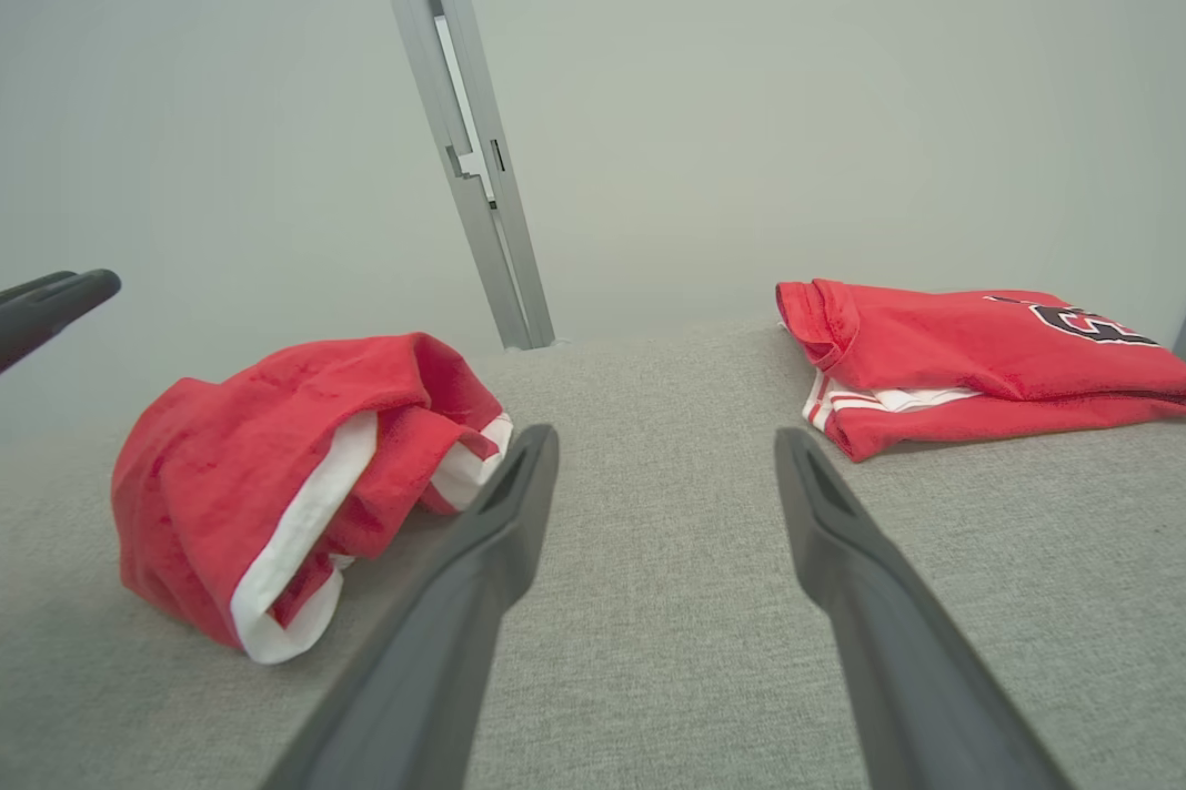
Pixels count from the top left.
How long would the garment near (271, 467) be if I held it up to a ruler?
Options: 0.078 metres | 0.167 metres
0.167 metres
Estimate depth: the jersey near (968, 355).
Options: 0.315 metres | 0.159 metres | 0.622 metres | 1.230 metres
0.315 metres
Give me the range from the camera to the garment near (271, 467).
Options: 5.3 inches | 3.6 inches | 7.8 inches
7.8 inches
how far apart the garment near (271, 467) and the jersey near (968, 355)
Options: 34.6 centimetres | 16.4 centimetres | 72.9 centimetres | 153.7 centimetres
34.6 centimetres
